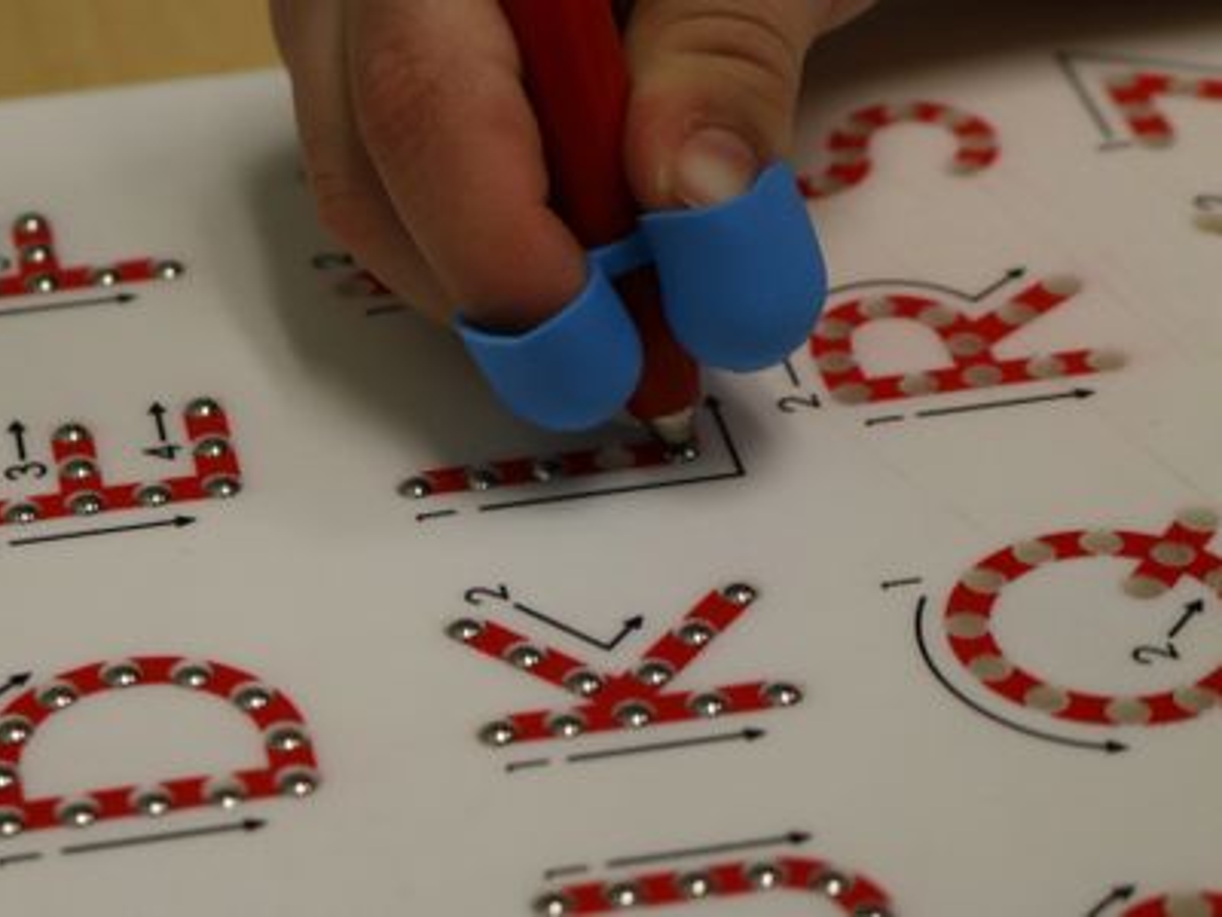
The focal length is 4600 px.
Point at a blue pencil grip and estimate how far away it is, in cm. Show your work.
Position in the image: (704, 304)
Edge pixels: (493, 389), (814, 236)
Size in pixels = sqrt((814 - 493)^2 + (389 - 236)^2) = 356 px
Physical size ≈ 4.2 cm
Depth = focal length * physical size / size in pixels = 4600 * 4.2 / 356 = 54.3 cm
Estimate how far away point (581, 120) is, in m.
0.547
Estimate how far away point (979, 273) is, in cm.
60.1
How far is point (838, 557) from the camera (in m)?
0.557
